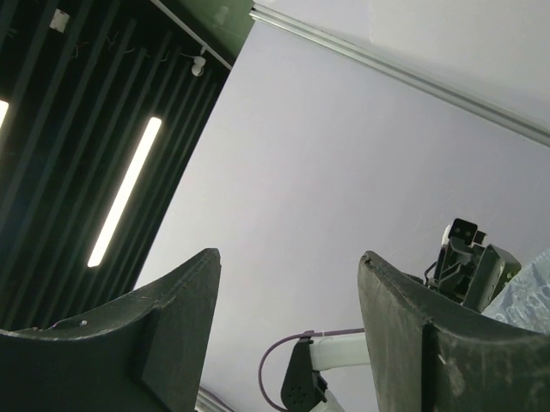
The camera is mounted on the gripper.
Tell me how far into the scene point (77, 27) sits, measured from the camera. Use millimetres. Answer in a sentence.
Point (77, 27) appears at a camera distance of 1773 mm.
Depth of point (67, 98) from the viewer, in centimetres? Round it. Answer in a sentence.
Measured from the camera, point (67, 98) is 196 cm away.
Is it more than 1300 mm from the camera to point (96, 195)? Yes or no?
yes
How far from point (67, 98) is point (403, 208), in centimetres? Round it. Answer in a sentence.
Between point (403, 208) and point (67, 98), the distance is 182 cm.
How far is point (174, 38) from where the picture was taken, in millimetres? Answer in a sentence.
The distance between the lens and point (174, 38) is 2396 mm.
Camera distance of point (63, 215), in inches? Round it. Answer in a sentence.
Point (63, 215) appears at a camera distance of 91 in.
